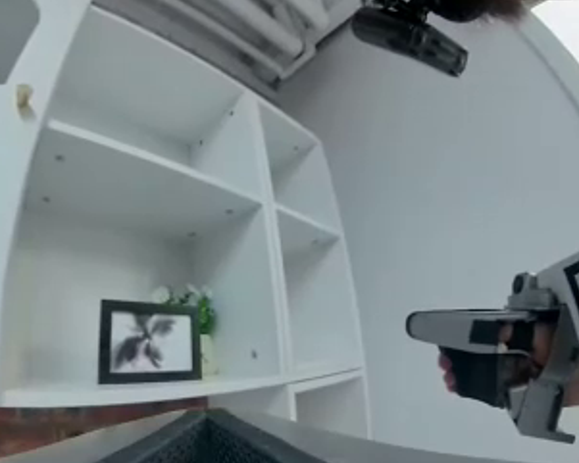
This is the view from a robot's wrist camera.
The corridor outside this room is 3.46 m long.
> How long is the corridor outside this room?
3.46 m
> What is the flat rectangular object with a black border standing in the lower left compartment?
It is a framed picture.
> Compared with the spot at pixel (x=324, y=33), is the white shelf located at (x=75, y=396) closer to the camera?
yes
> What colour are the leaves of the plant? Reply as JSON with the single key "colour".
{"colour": "green"}
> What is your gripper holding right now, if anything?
Nothing that I can see.
